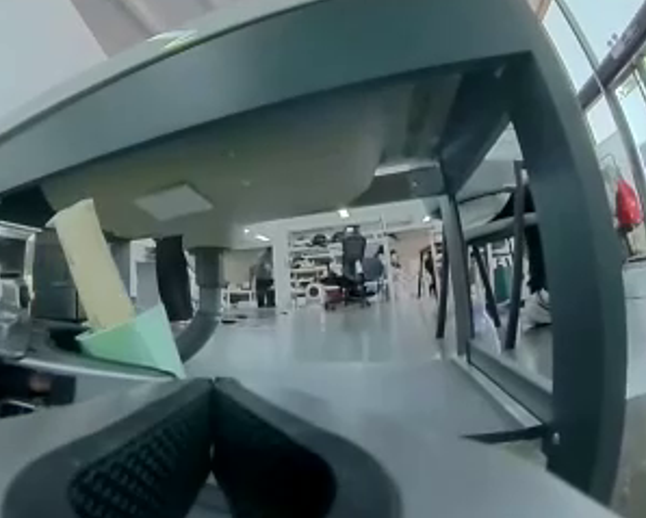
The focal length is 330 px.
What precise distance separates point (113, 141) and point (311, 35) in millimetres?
186

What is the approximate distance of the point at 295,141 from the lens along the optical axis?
0.969ft

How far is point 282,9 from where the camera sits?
21.0 centimetres

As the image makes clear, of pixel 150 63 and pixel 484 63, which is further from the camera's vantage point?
pixel 150 63

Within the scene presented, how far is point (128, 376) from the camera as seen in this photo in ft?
0.547

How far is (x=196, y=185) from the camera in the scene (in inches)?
12.60

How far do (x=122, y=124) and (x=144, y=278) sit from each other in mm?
3073

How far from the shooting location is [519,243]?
1128 mm

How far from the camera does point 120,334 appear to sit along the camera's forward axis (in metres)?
0.184

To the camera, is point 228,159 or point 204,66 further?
point 228,159

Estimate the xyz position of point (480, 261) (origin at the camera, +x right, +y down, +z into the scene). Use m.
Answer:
(0.751, 0.019, 1.590)

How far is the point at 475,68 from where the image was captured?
0.635 feet

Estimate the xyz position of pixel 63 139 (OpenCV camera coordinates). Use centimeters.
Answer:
(-25.1, -11.8, 24.2)

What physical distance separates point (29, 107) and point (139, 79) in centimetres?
17.6

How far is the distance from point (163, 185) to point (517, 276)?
3.873ft

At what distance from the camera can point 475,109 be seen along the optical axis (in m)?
0.314

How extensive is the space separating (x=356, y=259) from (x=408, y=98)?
4442mm

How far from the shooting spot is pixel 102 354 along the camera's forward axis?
0.593 ft

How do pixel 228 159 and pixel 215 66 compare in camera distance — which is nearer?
pixel 215 66

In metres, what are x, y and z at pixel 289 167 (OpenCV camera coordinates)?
(-0.031, -0.090, 0.318)

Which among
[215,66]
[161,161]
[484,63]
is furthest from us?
[161,161]

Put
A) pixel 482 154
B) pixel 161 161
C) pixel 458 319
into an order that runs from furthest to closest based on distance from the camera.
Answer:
pixel 458 319 → pixel 482 154 → pixel 161 161

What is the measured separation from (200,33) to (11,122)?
276 mm
